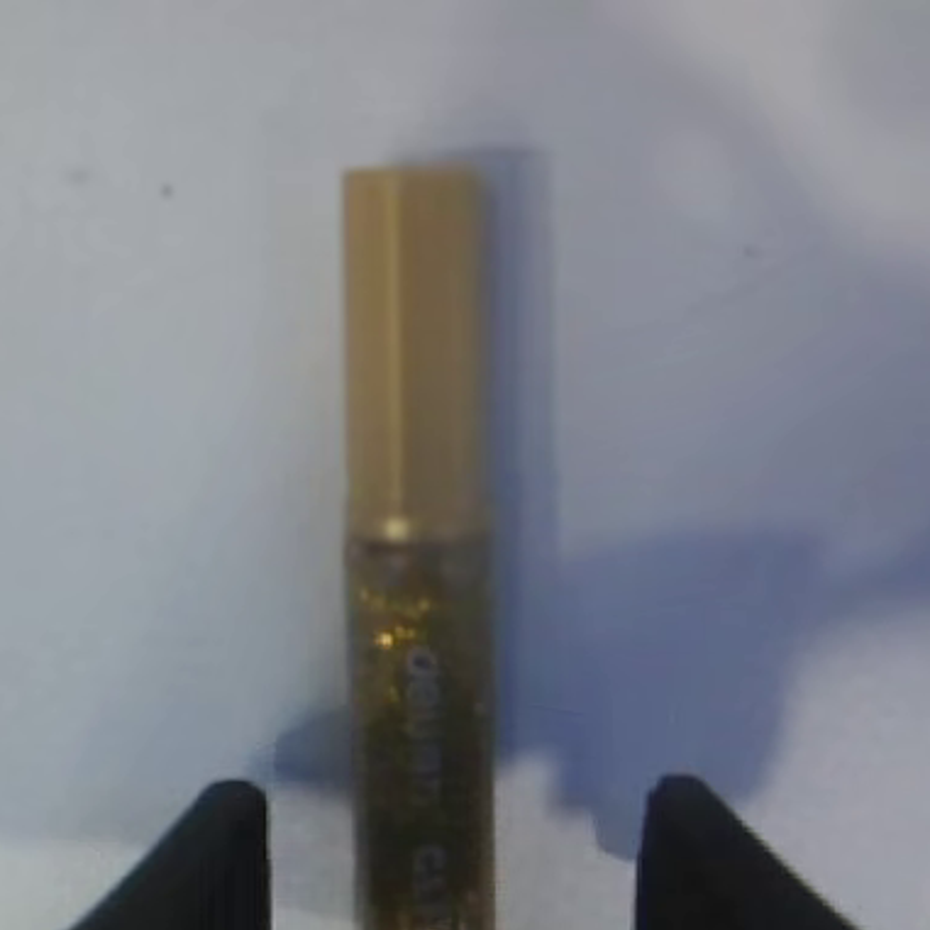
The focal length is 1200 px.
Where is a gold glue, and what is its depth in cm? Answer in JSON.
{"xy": [416, 733], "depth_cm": 11.7}
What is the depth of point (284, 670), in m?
0.126
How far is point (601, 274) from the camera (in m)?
0.117
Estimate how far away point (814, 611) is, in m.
0.127
